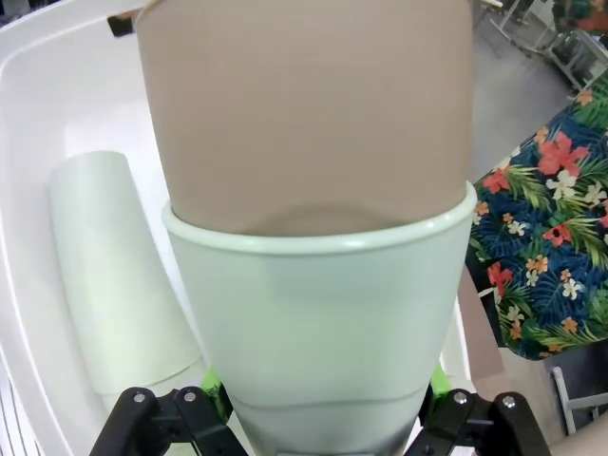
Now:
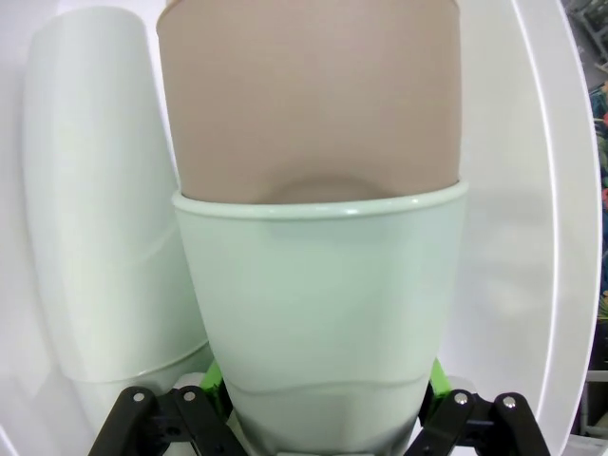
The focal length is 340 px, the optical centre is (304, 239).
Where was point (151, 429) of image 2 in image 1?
on the gripper
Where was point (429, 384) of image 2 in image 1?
on the gripper
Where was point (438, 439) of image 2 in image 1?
on the gripper
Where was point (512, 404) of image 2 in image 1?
on the gripper
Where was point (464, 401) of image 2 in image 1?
on the gripper
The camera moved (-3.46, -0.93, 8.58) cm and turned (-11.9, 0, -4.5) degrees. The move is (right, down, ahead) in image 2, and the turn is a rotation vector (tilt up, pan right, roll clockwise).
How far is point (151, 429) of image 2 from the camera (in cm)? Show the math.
Same point in image 1: it moves with the camera, so can't triangulate
Depth by eye: about 8.2 cm
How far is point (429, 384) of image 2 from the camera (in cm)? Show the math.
Same point in image 1: it moves with the camera, so can't triangulate
Depth by eye: about 9.7 cm
